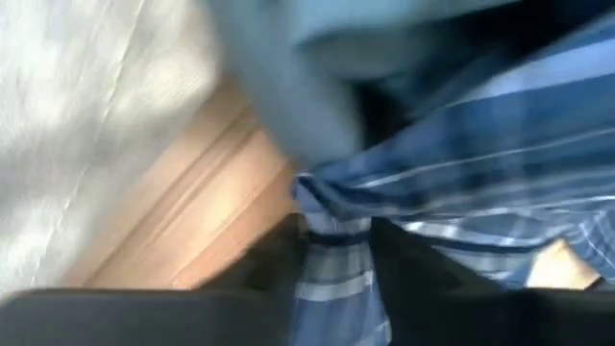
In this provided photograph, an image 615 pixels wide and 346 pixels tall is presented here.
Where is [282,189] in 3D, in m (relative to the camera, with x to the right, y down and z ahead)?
(-0.013, 0.007, 0.149)

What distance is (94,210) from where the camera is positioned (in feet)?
0.400

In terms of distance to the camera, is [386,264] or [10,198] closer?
[386,264]

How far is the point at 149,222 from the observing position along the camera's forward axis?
0.438ft

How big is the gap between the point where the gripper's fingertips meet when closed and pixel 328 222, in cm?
0.6

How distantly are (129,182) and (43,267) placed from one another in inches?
2.02

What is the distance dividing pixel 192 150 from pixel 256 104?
0.032 m

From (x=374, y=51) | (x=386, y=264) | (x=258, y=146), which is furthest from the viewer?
(x=258, y=146)

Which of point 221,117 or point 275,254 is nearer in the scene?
point 275,254

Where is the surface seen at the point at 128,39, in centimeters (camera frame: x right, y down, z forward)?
(-5.6, -4.2, 9.6)

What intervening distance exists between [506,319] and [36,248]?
0.156 metres

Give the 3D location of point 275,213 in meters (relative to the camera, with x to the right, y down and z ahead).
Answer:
(-0.017, 0.019, 0.155)

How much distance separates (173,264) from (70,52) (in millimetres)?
97

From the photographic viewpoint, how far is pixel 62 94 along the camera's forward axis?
10.0 centimetres

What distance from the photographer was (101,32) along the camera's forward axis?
0.094m

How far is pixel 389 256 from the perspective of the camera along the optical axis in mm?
81

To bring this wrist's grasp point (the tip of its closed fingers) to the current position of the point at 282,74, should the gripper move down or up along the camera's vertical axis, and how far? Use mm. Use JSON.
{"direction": "up", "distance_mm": 52}

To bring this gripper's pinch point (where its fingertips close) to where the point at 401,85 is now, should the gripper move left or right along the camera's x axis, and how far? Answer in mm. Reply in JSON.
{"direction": "right", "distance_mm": 22}

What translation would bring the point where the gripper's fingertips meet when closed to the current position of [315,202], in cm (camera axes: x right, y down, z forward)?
(-0.8, -1.0, 0.2)

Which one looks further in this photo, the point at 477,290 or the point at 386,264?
the point at 386,264

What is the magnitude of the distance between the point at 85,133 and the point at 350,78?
93 millimetres

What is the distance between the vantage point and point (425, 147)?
10.9cm

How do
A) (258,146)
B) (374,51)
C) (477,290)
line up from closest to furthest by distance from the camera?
(477,290) → (374,51) → (258,146)

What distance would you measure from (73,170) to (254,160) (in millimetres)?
67

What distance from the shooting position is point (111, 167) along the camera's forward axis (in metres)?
0.117

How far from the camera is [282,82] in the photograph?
10.1 centimetres

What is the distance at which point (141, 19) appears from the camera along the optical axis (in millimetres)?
94
